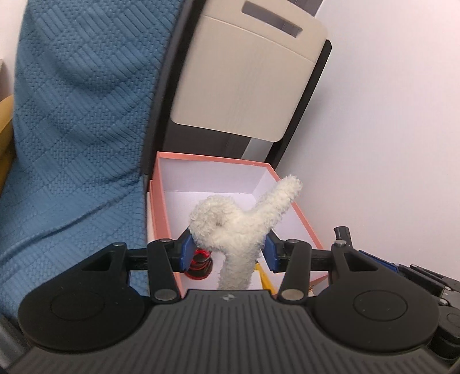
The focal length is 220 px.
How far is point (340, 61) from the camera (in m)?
0.534
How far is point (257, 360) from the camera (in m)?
0.037
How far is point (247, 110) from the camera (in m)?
0.467
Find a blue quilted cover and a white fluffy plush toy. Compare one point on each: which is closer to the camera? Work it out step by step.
Blue quilted cover: at (88, 60), depth ≈ 28.7 cm
White fluffy plush toy: at (221, 226), depth ≈ 13.8 cm
Depths: 13.8 < 28.7
Closer to the camera: white fluffy plush toy
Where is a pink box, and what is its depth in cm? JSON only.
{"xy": [184, 179], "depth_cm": 51.5}
